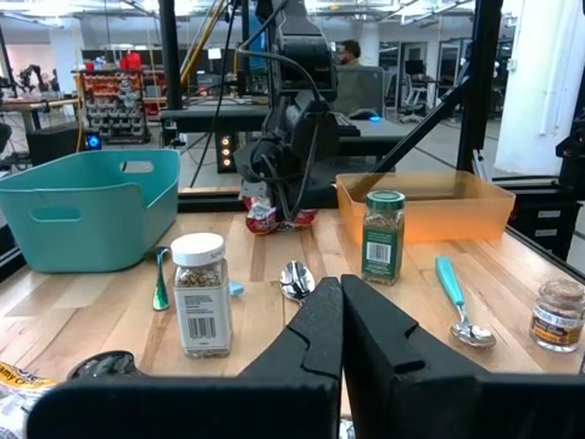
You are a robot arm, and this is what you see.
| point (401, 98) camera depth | 411.1 cm. |
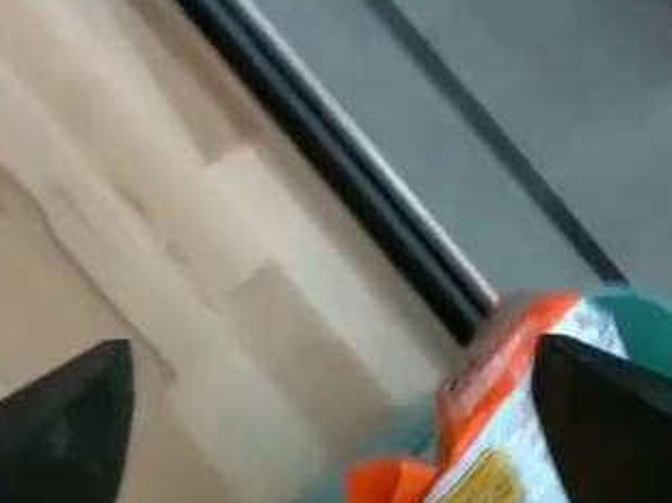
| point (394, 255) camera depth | 37.0 cm. |
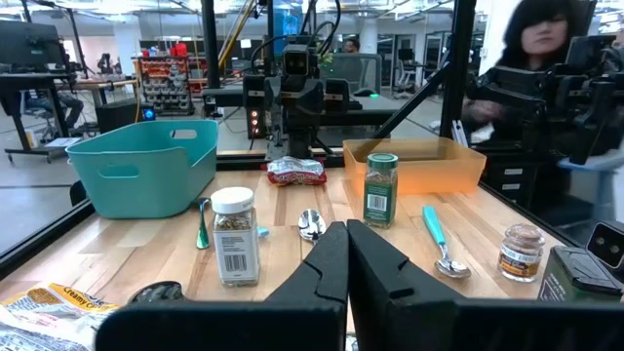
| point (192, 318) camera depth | 3.6 cm. |
